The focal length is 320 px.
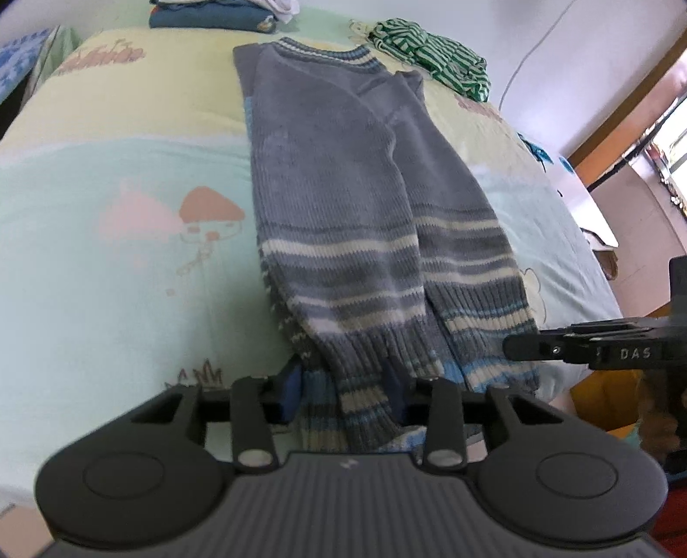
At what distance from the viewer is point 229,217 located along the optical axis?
0.202 meters

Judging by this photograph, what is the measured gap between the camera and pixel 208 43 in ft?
1.062

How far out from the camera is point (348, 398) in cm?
15.3

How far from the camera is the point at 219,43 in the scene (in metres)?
0.332

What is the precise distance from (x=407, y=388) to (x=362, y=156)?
0.666 feet

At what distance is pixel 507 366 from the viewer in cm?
20.0

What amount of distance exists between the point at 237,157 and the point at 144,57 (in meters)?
0.243

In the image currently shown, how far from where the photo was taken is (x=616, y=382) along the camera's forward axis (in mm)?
1017

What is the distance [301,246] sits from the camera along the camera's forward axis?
18.9 centimetres

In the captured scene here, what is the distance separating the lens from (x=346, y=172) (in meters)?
0.235

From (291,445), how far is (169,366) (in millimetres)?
74

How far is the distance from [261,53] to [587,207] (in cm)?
117.3

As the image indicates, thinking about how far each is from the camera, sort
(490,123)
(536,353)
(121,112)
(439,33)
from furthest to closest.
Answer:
1. (439,33)
2. (490,123)
3. (121,112)
4. (536,353)

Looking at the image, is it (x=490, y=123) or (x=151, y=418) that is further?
(x=490, y=123)

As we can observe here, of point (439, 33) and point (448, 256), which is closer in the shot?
point (448, 256)

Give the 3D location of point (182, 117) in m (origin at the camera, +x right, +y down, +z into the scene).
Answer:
(-0.144, -0.144, 0.235)

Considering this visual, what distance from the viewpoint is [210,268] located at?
18.0cm

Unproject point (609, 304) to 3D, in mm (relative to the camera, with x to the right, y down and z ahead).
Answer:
(388, 35, 353)

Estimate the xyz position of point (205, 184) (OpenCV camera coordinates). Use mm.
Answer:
(-99, -67, 208)

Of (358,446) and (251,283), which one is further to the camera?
(251,283)

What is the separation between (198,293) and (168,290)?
0.059 ft

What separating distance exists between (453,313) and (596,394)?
153.8cm

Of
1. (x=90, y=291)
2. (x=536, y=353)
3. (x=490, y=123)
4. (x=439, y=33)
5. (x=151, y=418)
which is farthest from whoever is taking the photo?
(x=439, y=33)
